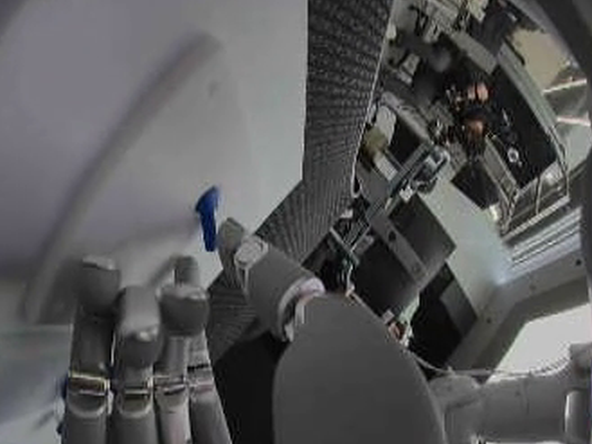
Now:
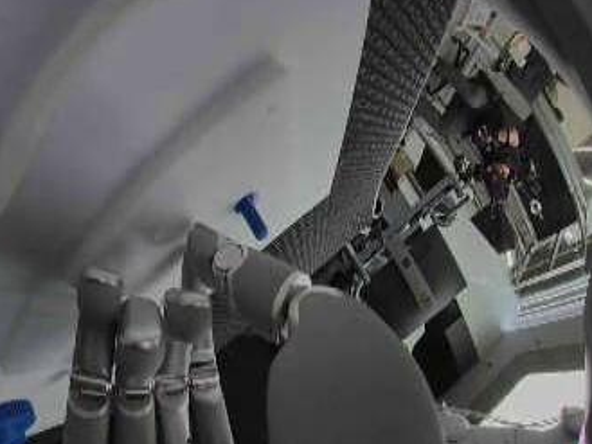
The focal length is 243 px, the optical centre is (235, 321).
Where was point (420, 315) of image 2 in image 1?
[413, 287]
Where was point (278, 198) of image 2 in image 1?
[245, 192]
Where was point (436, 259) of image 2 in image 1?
[422, 228]
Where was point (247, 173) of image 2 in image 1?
[203, 167]
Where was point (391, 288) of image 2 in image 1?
[381, 266]
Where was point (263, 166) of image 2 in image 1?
[219, 157]
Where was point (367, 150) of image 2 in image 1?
[335, 127]
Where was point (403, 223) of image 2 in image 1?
[385, 199]
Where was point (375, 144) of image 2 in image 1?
[342, 119]
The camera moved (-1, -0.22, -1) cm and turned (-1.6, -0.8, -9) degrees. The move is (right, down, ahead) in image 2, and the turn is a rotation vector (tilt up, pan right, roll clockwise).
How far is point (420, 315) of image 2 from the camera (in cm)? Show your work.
Same point in image 1: (413, 287)
Lens distortion: too large to triangulate
Depth by eye ≈ 108.8 cm
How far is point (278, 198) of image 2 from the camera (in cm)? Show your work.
Same point in image 1: (245, 192)
Lens distortion: too large to triangulate
Depth by eye ≈ 15.3 cm
